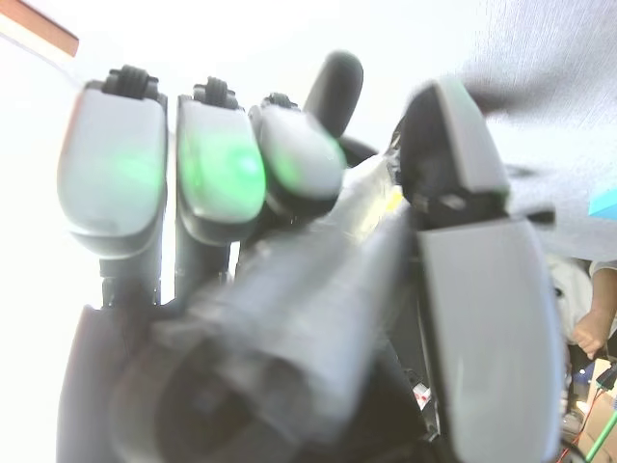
What distance separates pixel (506, 130) from the camera?
A: 28.8 centimetres
B: 40.5 centimetres
C: 57.0 centimetres
D: 20.5 centimetres
D
